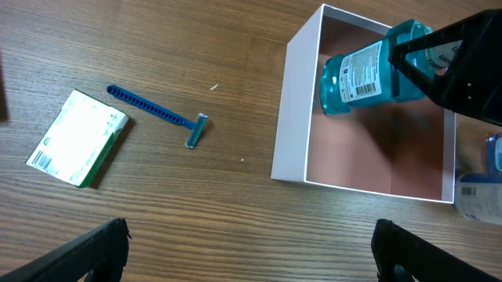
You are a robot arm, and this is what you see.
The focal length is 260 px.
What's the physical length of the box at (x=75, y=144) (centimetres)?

I'd put the box at (x=75, y=144) at 8.4cm.

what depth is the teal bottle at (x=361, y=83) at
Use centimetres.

It's 27.4cm away.

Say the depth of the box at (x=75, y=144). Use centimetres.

The camera is 25.2cm from the box at (x=75, y=144).

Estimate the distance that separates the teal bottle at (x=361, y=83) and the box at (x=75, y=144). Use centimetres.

Roughly 30.3cm.

